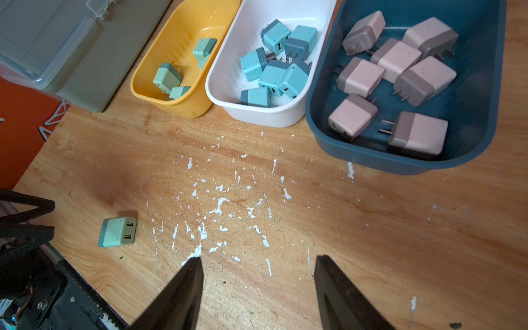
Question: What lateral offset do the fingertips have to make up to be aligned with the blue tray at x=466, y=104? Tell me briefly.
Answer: Maybe 21.3 centimeters to the right.

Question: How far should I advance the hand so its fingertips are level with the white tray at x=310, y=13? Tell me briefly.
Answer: Close to 34.3 centimeters.

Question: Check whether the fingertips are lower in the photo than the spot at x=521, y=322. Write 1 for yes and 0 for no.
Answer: 0.

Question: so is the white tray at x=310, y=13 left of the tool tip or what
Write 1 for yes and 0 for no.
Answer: 0

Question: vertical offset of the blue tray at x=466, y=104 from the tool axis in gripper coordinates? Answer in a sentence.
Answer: For the arm to point straight at the blue tray at x=466, y=104, its up/down shift in the gripper's frame is 5.1 centimeters up.

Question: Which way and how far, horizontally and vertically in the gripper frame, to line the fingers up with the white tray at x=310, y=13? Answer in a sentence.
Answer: It's 9.0 centimeters to the right and 16.1 centimeters up.

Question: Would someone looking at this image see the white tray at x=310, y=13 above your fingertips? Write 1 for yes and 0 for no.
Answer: 1.

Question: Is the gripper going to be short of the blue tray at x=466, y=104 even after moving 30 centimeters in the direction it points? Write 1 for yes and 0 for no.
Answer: 0

